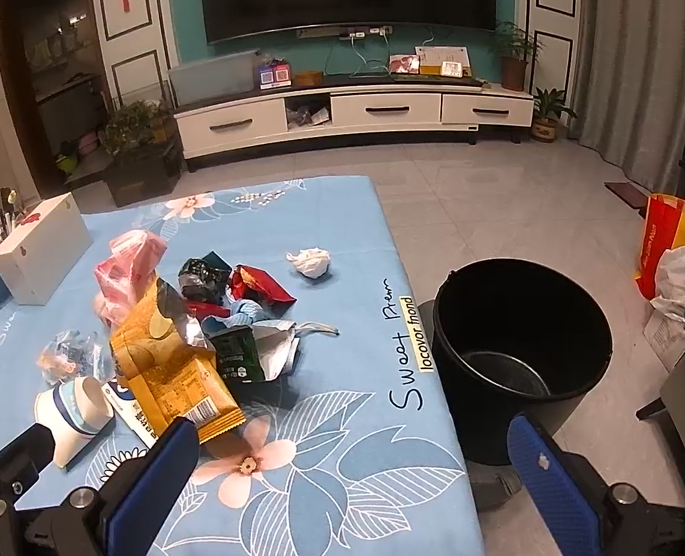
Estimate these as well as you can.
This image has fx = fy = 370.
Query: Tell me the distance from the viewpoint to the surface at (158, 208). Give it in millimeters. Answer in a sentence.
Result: It's about 670 millimetres away.
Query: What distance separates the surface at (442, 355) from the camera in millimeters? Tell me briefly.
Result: Roughly 357 millimetres from the viewpoint.
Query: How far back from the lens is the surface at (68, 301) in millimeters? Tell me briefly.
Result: Approximately 477 millimetres.
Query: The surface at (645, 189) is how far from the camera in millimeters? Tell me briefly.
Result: 1604 millimetres from the camera.
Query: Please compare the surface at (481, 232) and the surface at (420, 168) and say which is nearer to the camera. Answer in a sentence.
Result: The closer one is the surface at (481, 232).
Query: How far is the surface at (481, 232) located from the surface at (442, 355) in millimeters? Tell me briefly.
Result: About 1030 millimetres, straight-line.
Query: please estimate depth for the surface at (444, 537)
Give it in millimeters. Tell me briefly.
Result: Somewhere near 220 millimetres.
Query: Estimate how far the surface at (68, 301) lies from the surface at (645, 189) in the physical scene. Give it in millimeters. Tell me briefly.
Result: Close to 2563 millimetres.
